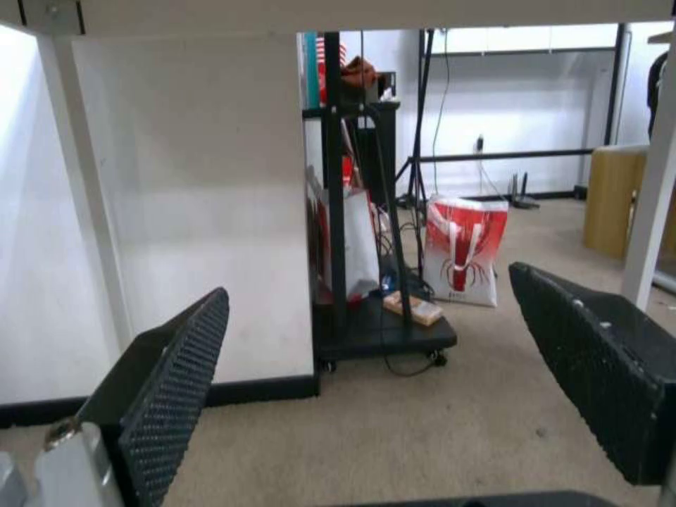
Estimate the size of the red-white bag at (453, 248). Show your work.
True size ≈ 25.7 cm
Endpoints: (425, 245), (496, 253)
Apparent size = √((496 - 425)² + (253 - 245)²) = 71 px
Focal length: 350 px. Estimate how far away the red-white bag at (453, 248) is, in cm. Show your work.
Depth = focal length × true size / apparent size = 350 × 25.7 / 71 = 126.7 cm
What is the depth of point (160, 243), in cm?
80.5
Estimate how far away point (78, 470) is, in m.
0.060
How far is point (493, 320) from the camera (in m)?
1.248
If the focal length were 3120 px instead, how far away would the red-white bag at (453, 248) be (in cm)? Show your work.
Depth = focal length × true size / apparent size = 3120 × 25.7 / 71 = 1129.4 cm
